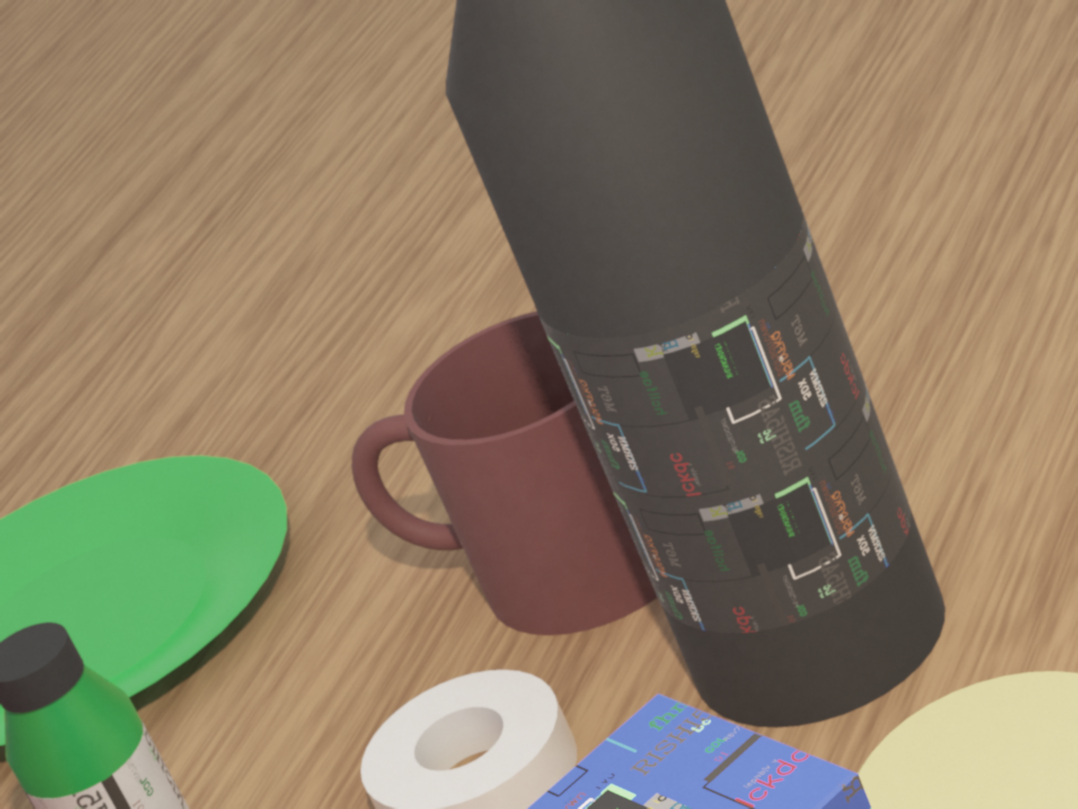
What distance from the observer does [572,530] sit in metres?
1.04

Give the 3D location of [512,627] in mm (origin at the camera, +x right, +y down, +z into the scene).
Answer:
(-10, 80, 1077)

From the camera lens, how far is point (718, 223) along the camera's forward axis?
34.78 inches

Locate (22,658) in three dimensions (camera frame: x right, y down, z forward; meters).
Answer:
(-0.166, 0.082, 0.966)

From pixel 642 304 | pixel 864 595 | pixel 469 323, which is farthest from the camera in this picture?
pixel 469 323

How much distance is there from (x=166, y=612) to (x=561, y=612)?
0.19 meters

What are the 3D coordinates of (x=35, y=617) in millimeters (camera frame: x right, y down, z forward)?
(-201, 85, 1201)

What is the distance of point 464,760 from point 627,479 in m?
0.14

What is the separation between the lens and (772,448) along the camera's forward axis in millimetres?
918

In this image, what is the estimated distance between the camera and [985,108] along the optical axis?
128.2 cm

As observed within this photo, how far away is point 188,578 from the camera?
3.882 feet

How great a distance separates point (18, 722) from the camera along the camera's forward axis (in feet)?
3.17

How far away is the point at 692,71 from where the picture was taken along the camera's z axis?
2.839 feet

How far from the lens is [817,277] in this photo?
0.92m

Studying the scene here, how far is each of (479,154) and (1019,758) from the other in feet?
0.86

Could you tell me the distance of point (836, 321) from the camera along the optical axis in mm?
933

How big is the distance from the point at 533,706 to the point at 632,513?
0.286 ft

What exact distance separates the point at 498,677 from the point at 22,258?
22.98 inches

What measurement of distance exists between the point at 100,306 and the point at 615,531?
469 mm

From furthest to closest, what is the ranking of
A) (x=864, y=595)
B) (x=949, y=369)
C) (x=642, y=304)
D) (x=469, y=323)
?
1. (x=469, y=323)
2. (x=949, y=369)
3. (x=864, y=595)
4. (x=642, y=304)

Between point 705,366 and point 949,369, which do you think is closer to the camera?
point 705,366

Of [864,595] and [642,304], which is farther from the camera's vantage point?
[864,595]
